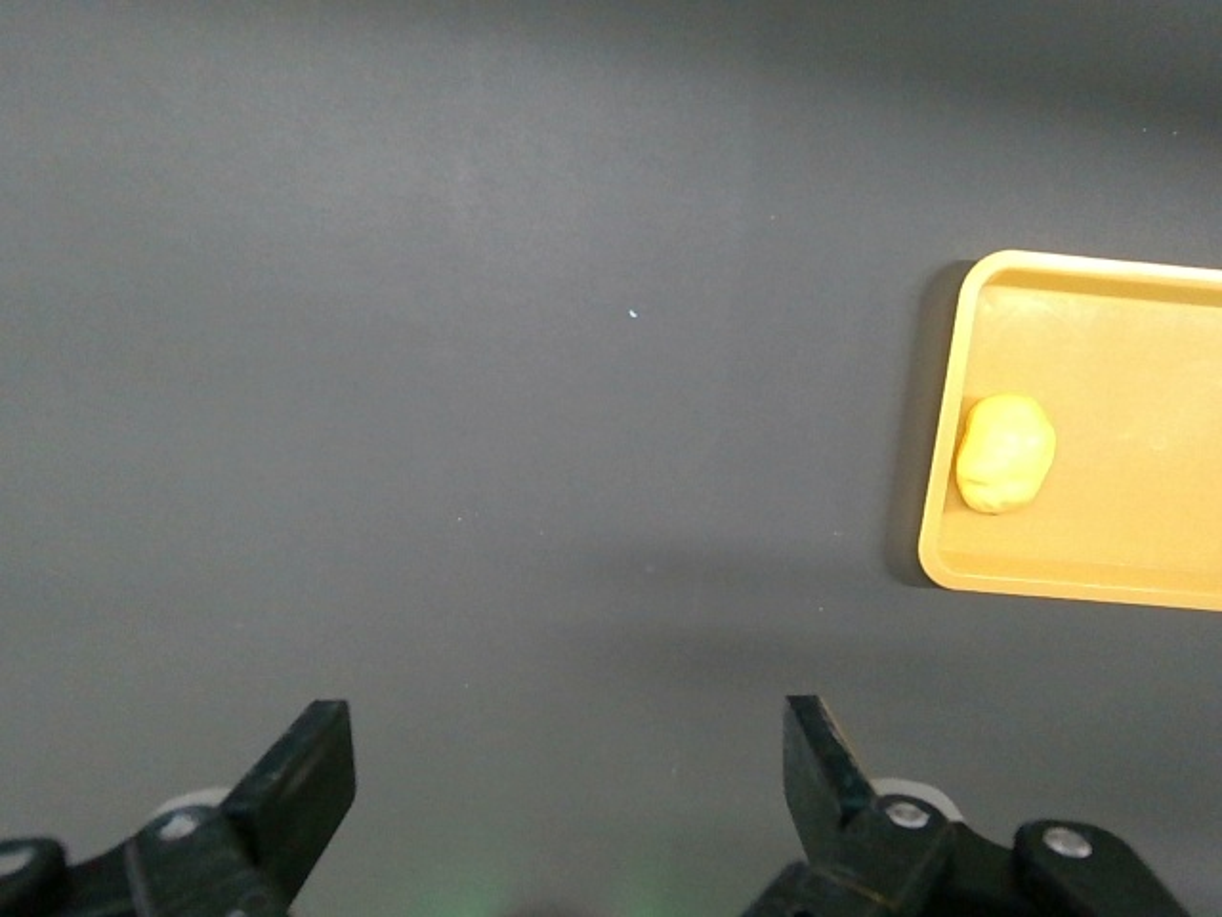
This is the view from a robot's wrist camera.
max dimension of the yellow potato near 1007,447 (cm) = 9.0
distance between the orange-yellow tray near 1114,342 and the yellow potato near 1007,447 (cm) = 13.7
